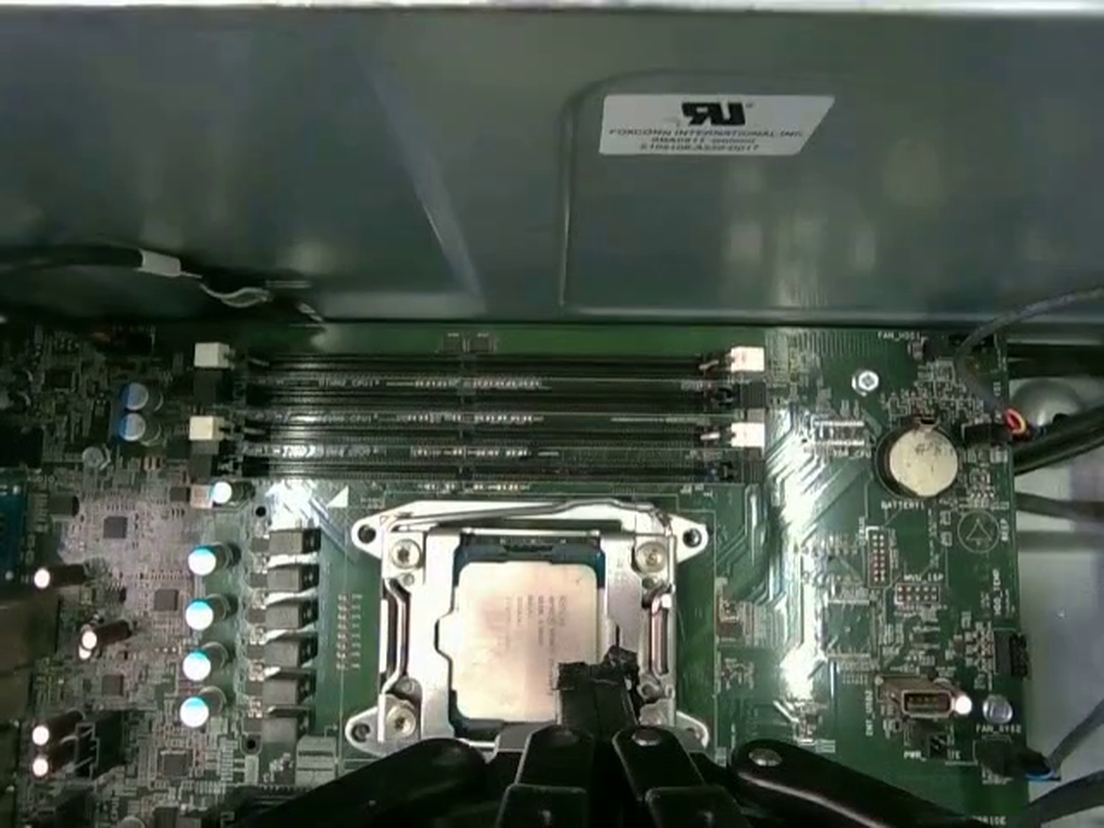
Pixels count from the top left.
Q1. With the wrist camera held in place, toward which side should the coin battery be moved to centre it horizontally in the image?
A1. Left

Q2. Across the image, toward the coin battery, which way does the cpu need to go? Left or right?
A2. Right

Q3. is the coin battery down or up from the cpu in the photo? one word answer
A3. Up

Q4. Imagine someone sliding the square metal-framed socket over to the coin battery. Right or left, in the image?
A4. Right

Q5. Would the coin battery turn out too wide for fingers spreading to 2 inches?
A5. No

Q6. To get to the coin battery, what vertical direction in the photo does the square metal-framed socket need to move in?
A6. Up

